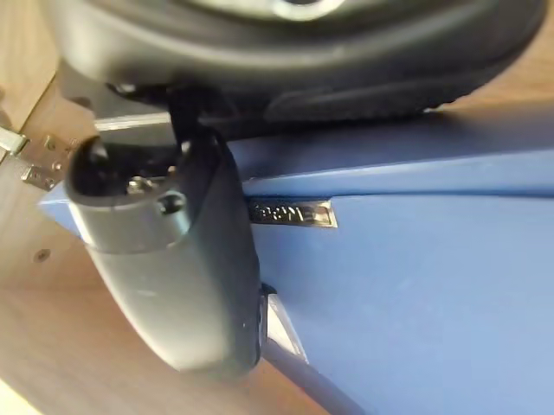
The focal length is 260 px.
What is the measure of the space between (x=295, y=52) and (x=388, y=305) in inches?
2.79

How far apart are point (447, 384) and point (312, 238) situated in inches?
2.89

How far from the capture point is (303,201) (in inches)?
2.62

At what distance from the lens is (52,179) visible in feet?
0.733

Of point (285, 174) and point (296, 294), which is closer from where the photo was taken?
point (285, 174)

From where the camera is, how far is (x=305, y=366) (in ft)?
0.421

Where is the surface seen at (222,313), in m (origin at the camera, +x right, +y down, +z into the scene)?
(-0.014, 0.024, 0.060)

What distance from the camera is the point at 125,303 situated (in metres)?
0.057

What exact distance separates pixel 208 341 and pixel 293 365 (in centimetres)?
8.8

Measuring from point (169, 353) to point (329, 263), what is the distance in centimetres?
4.8

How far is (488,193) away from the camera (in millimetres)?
48

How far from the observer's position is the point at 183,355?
65 mm

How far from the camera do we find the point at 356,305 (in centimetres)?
8.4

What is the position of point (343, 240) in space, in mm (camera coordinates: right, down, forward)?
(16, 8, 70)

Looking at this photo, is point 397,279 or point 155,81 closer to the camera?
point 155,81

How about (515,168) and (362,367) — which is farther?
(362,367)

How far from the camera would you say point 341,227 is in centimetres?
6.7

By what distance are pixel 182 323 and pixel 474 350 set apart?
0.266 ft

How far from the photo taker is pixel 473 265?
5.8 cm

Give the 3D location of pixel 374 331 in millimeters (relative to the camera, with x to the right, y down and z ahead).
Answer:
(31, 41, 89)

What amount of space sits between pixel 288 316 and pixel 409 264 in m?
0.059

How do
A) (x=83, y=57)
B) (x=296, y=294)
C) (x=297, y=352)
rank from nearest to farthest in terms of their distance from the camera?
(x=83, y=57), (x=296, y=294), (x=297, y=352)

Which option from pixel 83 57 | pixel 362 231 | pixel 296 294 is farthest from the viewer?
pixel 296 294
